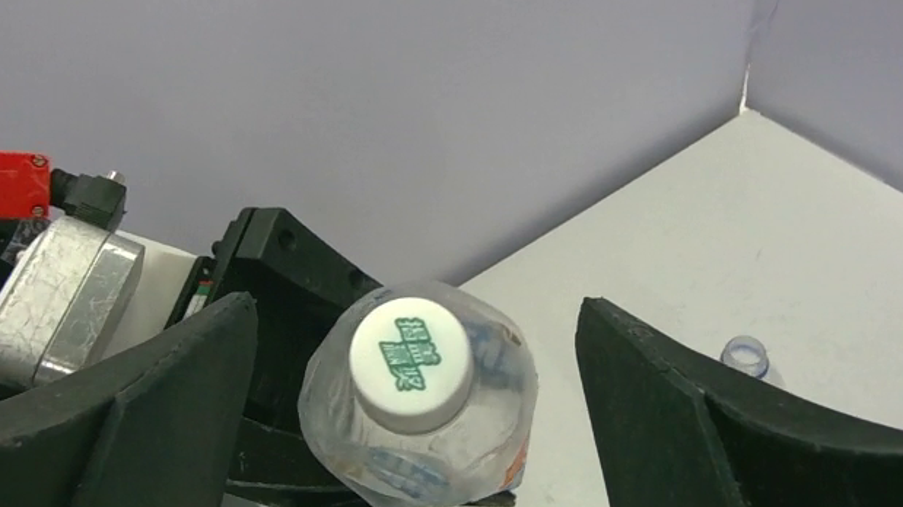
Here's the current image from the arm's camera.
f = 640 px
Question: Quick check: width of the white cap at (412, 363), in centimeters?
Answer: Looks like 3.0 centimetres.

